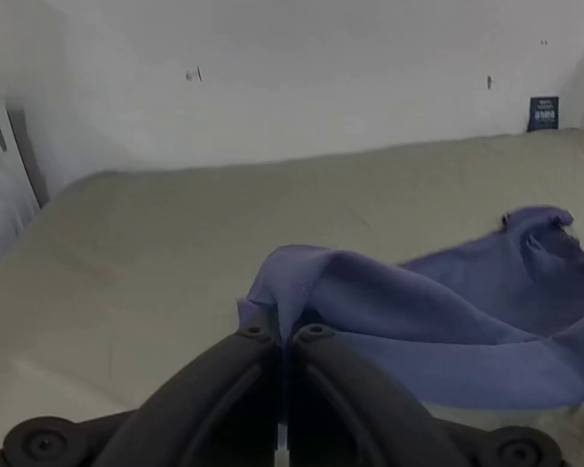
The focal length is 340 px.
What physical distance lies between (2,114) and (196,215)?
0.696 metres

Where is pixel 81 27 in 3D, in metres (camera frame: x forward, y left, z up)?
(0.742, 0.628, 0.575)

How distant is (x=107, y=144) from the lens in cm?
95.8

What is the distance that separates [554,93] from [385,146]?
0.778 m

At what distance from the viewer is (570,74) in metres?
0.960

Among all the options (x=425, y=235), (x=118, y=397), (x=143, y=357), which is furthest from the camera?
(x=425, y=235)

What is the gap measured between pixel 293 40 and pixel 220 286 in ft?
2.313

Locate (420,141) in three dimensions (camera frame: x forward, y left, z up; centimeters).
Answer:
(105.1, -42.9, 29.3)

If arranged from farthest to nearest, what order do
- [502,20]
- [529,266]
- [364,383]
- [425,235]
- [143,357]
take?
[502,20]
[425,235]
[529,266]
[143,357]
[364,383]

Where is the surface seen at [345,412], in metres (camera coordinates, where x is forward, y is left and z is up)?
(0.070, -0.012, -0.040)

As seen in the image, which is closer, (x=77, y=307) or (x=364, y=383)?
(x=364, y=383)

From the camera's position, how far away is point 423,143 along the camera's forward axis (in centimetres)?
99.1

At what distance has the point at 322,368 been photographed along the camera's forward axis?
84 mm

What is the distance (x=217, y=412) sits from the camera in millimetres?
69

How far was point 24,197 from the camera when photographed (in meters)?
0.840

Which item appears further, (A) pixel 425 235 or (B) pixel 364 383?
(A) pixel 425 235

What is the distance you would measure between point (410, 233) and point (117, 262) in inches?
21.41

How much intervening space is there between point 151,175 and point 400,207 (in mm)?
664

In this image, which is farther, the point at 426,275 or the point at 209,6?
the point at 209,6

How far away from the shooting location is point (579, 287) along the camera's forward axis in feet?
1.364

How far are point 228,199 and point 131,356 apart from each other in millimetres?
432

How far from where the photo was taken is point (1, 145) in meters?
0.719

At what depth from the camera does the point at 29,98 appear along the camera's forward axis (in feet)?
2.736
